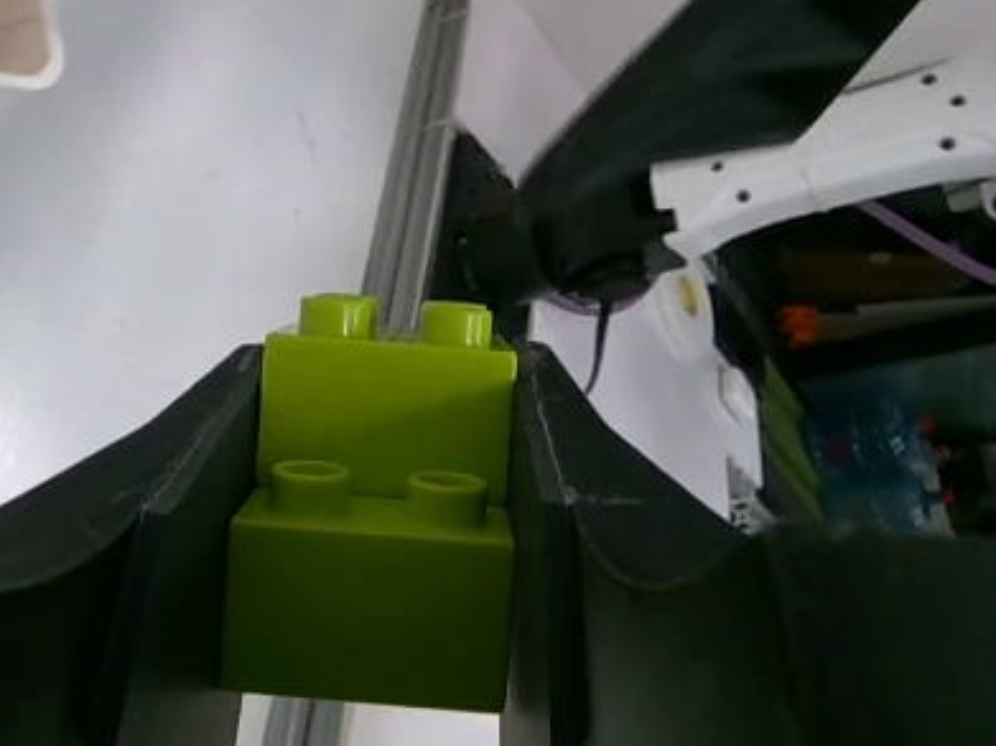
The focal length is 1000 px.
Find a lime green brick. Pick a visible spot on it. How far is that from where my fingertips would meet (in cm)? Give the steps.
Where the fingertips would meet: at (364, 370), depth ≈ 14.9 cm
Lime green brick: at (368, 599), depth ≈ 10.8 cm
Ahead = object depth − fingertip depth = 10.8 − 14.9 = -4.1 cm
Right of the fingertips ≈ 0.2 cm
Down from the fingertips ≈ 2.0 cm
Distance = √(ahead² + right² + down²) = √((-4.1)² + 0.2² + 2.0²) = 4.6 cm
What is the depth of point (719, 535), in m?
0.078
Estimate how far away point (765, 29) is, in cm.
16.5
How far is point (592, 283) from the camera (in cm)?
58.7
